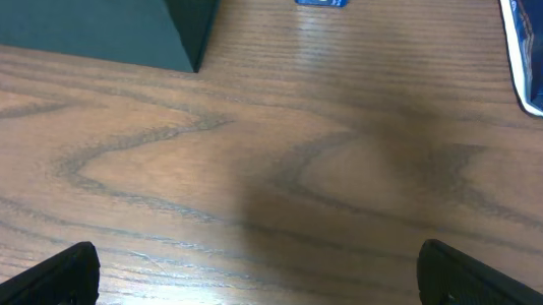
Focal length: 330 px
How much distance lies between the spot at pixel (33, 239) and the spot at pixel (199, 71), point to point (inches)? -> roughly 6 in
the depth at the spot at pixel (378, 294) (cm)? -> The camera is 18 cm from the spot at pixel (378, 294).
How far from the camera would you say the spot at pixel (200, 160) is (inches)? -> I'd say 8 in.
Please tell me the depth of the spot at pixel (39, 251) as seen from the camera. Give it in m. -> The spot at pixel (39, 251) sits about 0.19 m away.
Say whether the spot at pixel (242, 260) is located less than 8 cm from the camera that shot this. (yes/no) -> No
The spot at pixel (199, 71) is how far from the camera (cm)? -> 23 cm.
